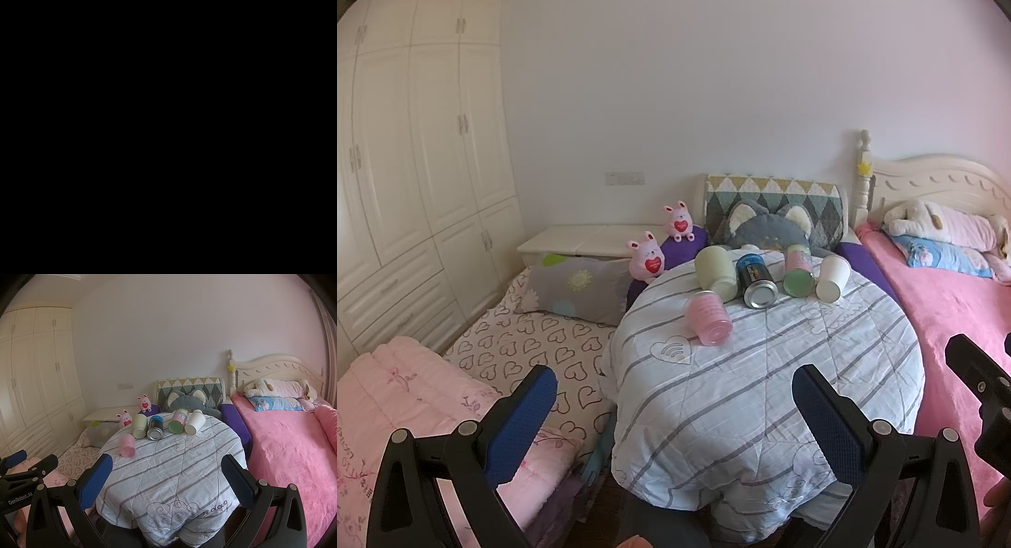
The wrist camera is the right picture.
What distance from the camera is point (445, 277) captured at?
1387 mm

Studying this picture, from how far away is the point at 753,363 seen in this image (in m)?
0.398

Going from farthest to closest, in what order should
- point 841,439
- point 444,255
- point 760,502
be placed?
1. point 444,255
2. point 760,502
3. point 841,439

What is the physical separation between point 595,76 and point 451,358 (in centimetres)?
171.0

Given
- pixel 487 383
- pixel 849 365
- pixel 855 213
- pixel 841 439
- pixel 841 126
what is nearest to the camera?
pixel 841 439

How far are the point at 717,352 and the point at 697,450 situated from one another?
0.520 feet

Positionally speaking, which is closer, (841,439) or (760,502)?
(841,439)

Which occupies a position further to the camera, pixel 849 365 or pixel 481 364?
pixel 481 364

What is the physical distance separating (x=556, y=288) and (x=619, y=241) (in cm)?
45.8

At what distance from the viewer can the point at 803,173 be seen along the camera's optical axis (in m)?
1.303

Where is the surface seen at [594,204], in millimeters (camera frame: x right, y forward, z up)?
(-514, 1778, 455)

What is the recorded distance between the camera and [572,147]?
63.88 inches

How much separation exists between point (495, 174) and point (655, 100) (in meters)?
1.256

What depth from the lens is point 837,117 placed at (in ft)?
3.606

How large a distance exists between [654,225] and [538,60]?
56.62 inches

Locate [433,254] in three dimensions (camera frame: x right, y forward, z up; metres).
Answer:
(-1.471, 1.283, 0.143)

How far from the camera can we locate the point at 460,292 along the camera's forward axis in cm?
150.7

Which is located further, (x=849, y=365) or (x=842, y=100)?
(x=842, y=100)

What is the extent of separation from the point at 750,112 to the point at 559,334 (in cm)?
139.6

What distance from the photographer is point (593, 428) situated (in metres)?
0.749

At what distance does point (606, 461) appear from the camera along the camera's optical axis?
2.563ft

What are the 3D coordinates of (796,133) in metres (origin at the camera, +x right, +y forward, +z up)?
(0.617, 1.218, 0.710)

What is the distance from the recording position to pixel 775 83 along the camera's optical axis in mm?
1123
